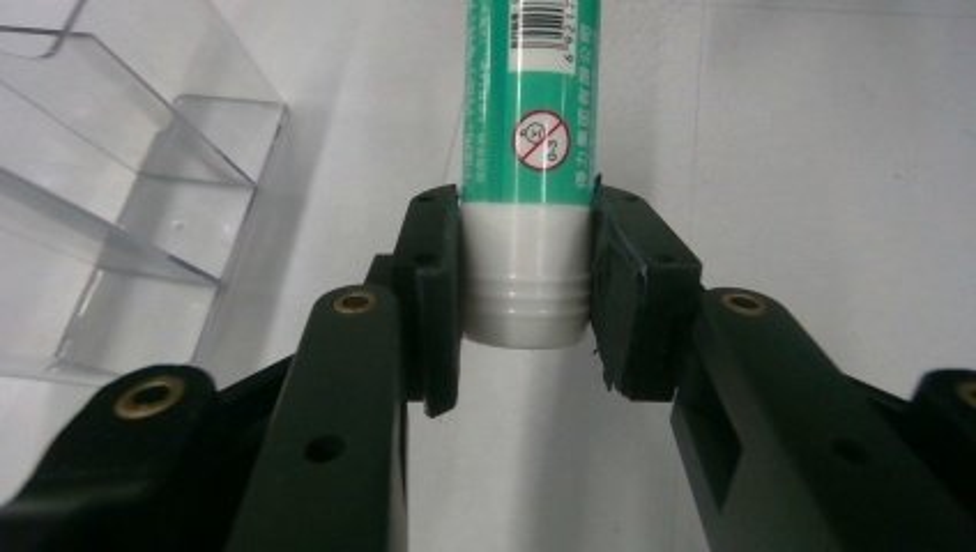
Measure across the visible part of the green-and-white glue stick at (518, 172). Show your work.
Real size ≈ 2.1 cm
Edge pixels: (462, 171), (591, 175)
Apparent size = √((591 − 462)² + (175 − 171)²) = 129 px
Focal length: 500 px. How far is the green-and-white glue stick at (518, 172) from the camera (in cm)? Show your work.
Distance from the camera = focal length × real size / apparent size = 500 × 2.1 / 129 = 8.1 cm
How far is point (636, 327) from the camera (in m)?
0.071
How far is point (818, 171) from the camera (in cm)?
17.8
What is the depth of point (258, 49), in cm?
23.0
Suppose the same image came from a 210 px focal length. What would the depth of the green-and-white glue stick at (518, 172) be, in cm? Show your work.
Distance from the camera = focal length × real size / apparent size = 210 × 2.1 / 129 = 3.4 cm
